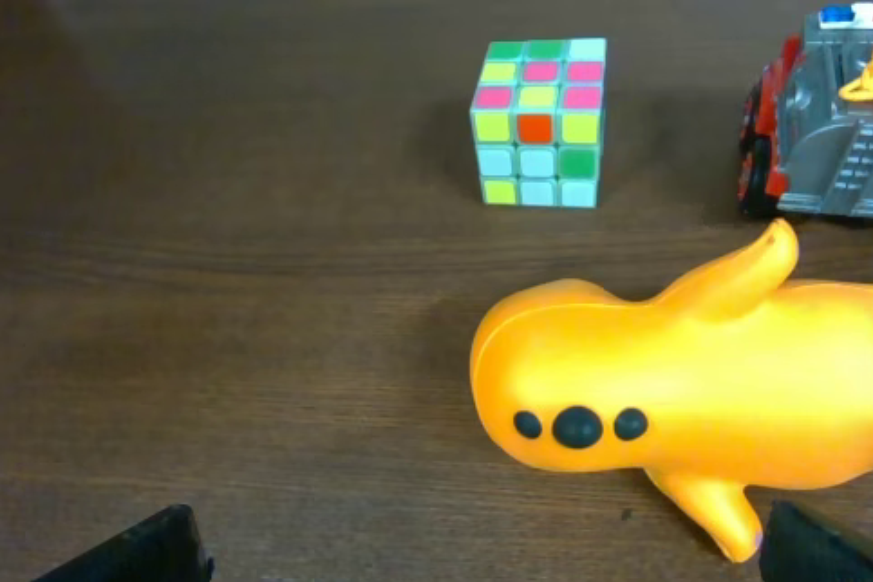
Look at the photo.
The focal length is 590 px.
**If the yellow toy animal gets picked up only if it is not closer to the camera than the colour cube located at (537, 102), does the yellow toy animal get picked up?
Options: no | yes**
no

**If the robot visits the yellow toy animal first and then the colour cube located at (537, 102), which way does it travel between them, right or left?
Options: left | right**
left

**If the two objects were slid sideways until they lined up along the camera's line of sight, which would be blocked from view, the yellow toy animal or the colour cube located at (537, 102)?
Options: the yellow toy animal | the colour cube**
the colour cube

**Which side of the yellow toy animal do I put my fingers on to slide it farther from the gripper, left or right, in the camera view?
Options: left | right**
left

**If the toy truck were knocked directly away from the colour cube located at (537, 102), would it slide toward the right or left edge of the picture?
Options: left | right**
right

